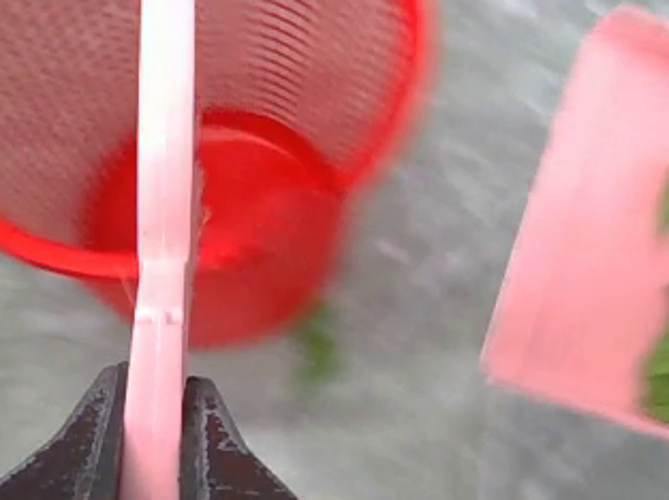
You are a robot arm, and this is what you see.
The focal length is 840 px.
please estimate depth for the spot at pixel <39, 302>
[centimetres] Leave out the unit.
57.0

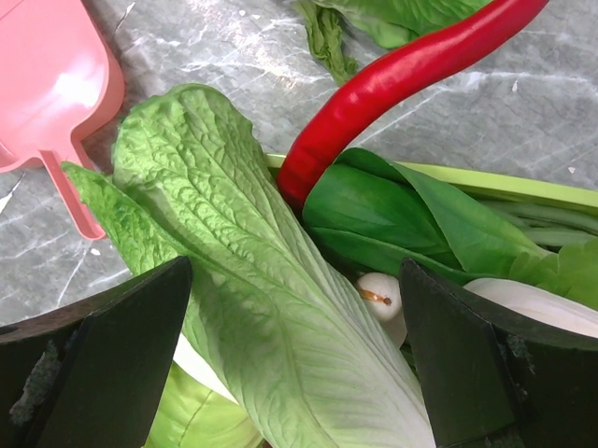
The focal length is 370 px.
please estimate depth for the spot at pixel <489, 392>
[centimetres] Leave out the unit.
7.5

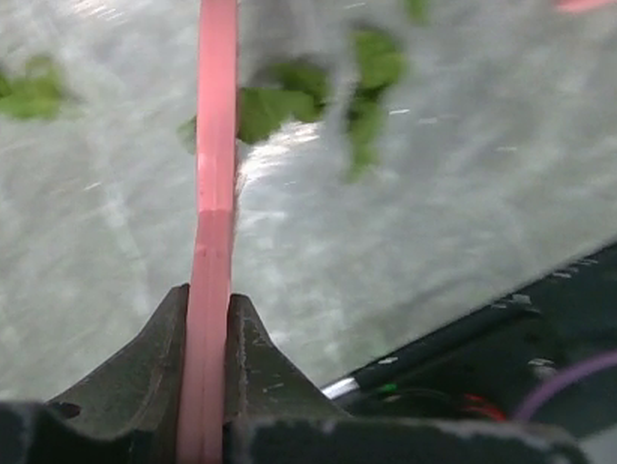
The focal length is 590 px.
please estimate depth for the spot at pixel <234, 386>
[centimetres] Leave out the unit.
8.5

